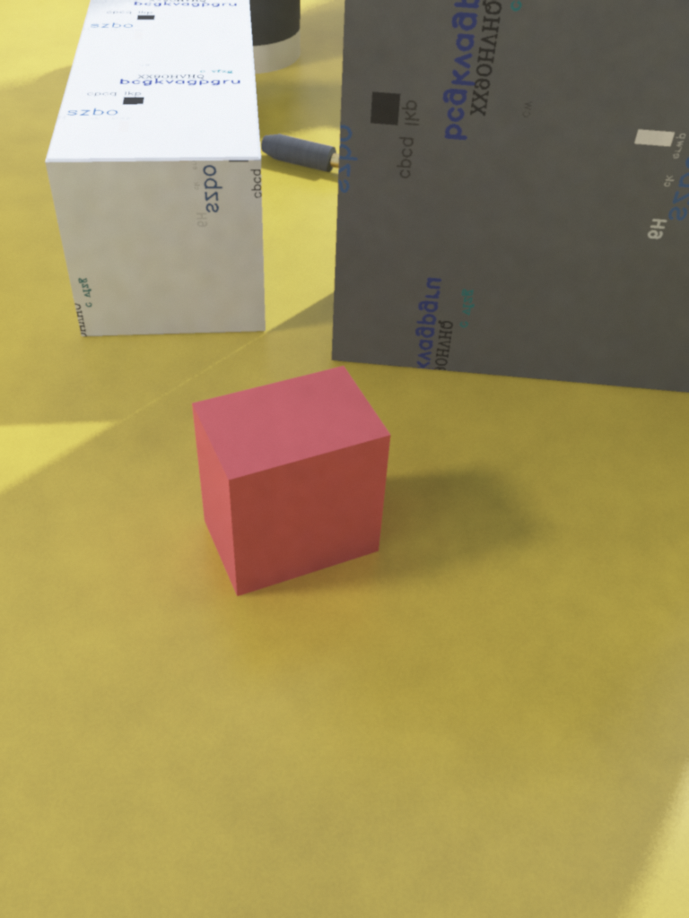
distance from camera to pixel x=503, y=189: 27.0 cm
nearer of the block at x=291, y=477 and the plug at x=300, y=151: The block
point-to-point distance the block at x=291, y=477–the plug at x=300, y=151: 24.3 cm
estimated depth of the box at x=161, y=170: 28.5 cm
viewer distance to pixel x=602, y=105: 25.0 cm
